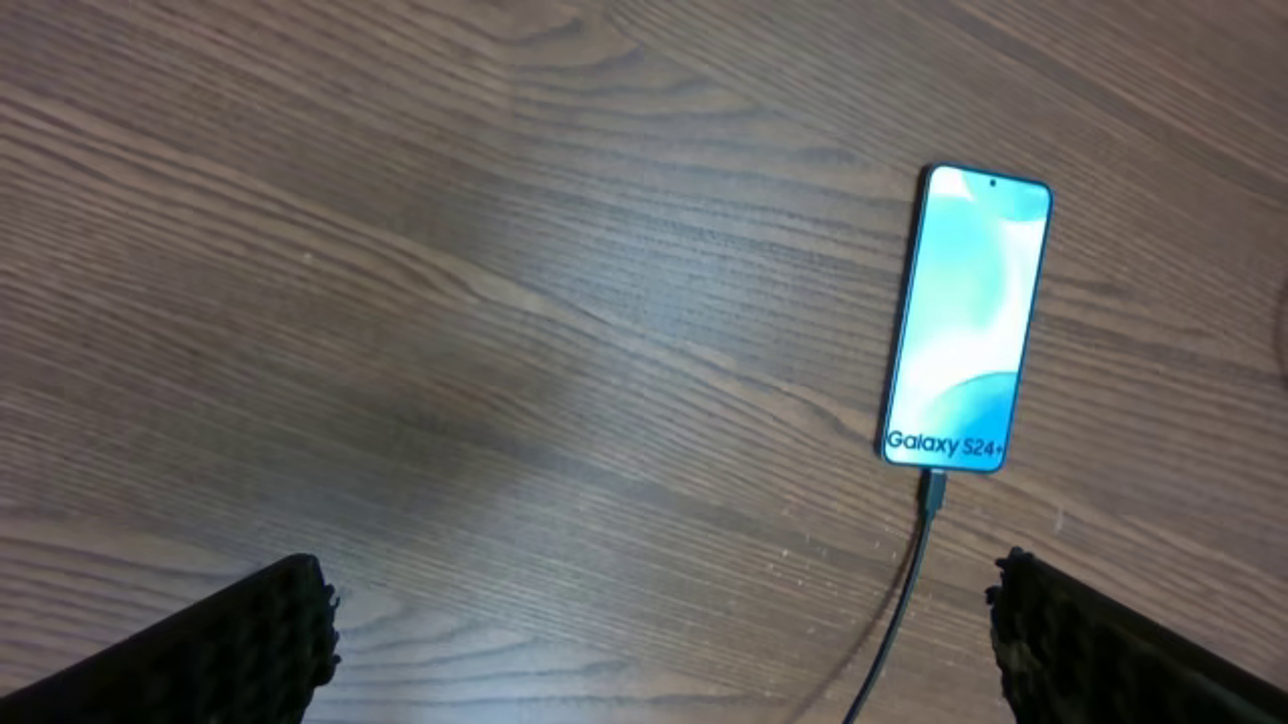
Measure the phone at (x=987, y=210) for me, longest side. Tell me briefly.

In the real world, the longest dimension of the phone at (x=987, y=210) is about 6.2 in.

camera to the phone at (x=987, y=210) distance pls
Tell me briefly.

The z-distance from the camera to the phone at (x=987, y=210) is 13.3 in.

